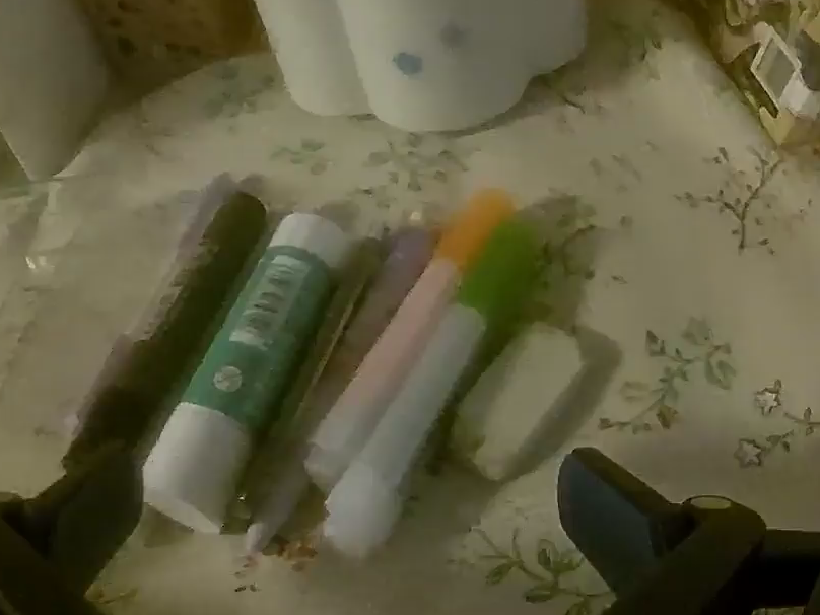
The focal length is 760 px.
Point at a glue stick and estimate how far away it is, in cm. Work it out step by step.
Position in the image: (232, 394)
Endpoints: (208, 349), (285, 386)
Size in pixels = sqrt((285 - 208)**2 + (386 - 349)**2) = 85 px
True size ~ 2.6 cm
Distance from the camera = focal length * true size / size in pixels = 760 * 2.6 / 85 = 23.2 cm
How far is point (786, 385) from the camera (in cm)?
19.3
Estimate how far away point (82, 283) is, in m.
0.301
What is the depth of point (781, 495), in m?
0.173
